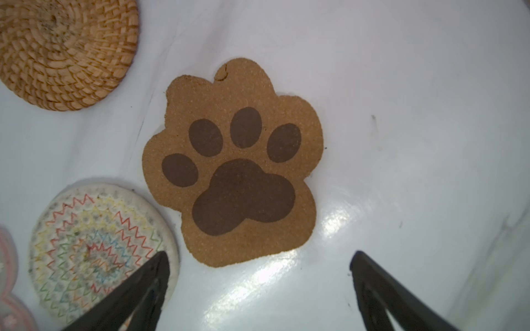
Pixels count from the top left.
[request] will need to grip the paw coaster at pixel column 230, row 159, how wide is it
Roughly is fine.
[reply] 12 centimetres.
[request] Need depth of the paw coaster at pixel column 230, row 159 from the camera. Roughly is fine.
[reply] 12 centimetres.
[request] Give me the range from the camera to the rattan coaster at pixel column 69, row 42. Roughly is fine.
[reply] 12 centimetres.
